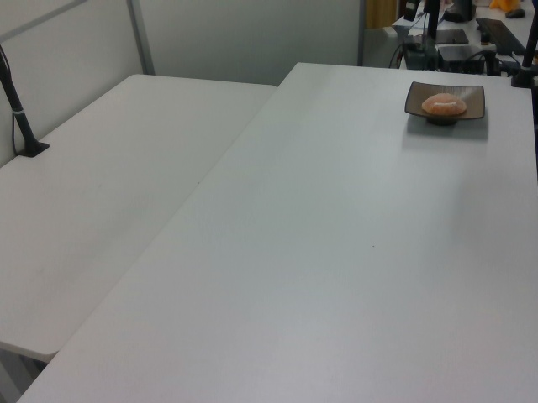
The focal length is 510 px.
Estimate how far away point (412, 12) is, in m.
1.047
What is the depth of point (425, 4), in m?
1.118
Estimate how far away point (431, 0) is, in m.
1.106
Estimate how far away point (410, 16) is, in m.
1.050
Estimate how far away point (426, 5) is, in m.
1.118
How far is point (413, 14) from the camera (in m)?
1.052
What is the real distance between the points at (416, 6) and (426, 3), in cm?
9.5
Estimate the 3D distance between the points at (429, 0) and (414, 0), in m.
0.116
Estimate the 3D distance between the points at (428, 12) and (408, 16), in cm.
9.9
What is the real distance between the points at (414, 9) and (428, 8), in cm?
9.4
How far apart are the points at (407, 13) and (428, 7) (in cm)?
9.7
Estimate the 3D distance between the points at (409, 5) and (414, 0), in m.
0.029
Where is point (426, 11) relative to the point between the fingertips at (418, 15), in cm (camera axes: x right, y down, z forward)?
2.6, -1.9, 2.7
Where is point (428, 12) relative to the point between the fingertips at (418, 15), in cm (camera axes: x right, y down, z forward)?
3.0, -1.7, 2.6
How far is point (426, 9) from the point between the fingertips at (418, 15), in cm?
4.3
